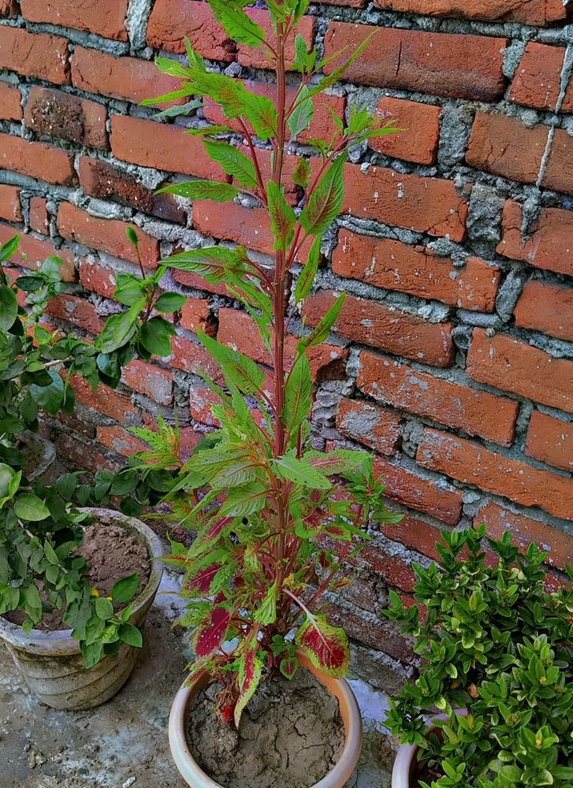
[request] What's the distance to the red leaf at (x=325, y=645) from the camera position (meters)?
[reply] 1.31
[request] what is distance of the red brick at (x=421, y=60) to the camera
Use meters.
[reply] 1.38
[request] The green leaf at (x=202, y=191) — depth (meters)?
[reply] 1.24
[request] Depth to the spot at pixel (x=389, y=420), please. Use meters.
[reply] 1.59
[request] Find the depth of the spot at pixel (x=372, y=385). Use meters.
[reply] 1.59
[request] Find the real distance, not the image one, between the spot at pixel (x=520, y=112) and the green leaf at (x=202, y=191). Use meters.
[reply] 0.41
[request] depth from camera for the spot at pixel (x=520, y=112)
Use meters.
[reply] 1.34
